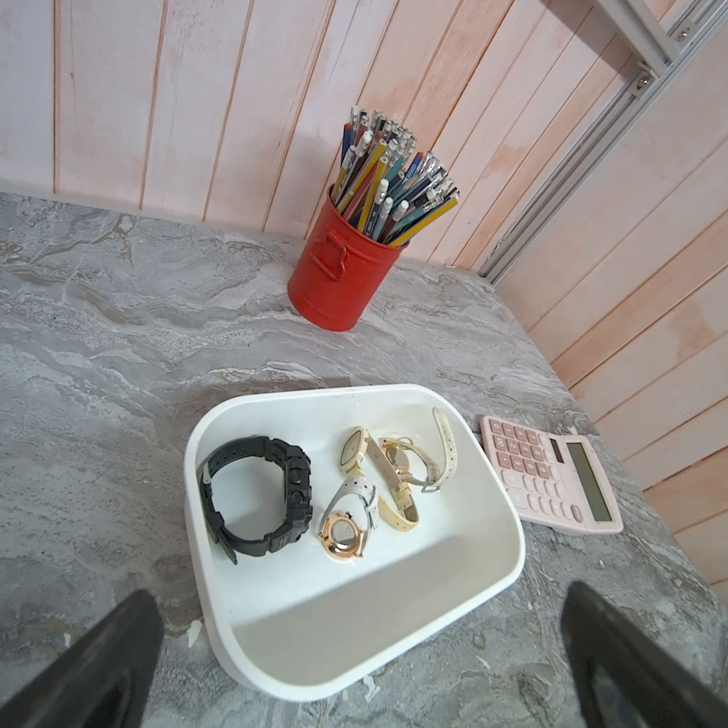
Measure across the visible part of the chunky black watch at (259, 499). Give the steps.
True span ≈ 7.6 cm
Edge pixels: (243, 438), (274, 551)
Apparent span = √((274 - 243)² + (551 - 438)²) = 117 px
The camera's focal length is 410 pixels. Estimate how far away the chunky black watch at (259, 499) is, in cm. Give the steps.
Depth = focal length · true span / apparent span = 410 · 7.6 / 117 = 26.6 cm
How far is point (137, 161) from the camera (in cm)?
41.4
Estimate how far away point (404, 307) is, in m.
0.55
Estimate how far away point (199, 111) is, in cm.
40.6
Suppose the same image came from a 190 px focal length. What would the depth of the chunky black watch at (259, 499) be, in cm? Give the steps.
Depth = focal length · true span / apparent span = 190 · 7.6 / 117 = 12.3 cm
